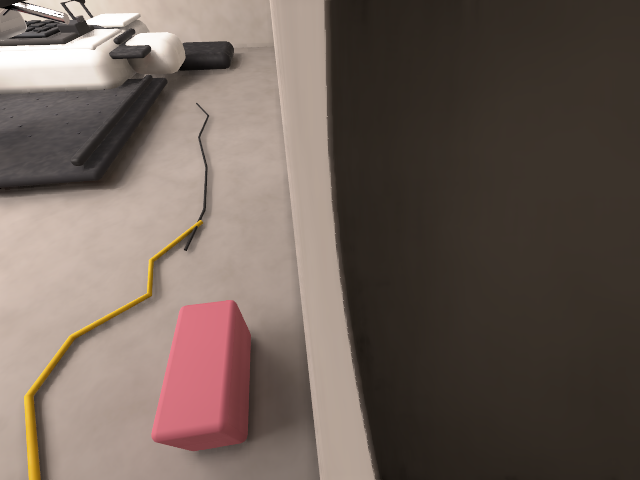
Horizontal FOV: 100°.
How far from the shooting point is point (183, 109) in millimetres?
2537

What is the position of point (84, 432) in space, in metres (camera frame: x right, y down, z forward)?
(-0.756, 0.618, 0.858)

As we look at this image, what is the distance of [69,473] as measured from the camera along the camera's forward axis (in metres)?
0.792

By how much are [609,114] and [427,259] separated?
13.9cm

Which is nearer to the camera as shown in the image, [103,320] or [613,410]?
[613,410]

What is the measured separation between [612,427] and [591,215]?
74mm

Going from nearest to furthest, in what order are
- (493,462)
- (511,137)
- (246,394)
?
(511,137)
(493,462)
(246,394)

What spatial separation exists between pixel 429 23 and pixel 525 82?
3.97 inches

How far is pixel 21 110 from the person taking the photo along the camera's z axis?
7.154ft

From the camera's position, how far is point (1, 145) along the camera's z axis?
1.802 meters

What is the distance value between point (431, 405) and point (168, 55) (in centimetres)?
354.0

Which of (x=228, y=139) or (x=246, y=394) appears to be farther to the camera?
(x=228, y=139)

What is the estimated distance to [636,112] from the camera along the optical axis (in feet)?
0.257

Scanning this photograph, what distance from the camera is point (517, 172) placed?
0.121 m

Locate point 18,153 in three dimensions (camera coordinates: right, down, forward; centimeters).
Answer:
(-195.4, -56.1, 173.4)

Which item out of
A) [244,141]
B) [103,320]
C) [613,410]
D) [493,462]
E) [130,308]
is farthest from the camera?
[244,141]

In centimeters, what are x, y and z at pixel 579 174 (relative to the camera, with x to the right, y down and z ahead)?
(9.2, -2.3, 9.5)

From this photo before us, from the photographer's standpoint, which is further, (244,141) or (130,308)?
(244,141)

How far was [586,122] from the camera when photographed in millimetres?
91

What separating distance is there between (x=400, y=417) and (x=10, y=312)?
1635mm

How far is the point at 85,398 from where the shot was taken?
3.027ft

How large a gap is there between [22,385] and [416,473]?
136.3cm

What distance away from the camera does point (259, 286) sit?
1.226 m
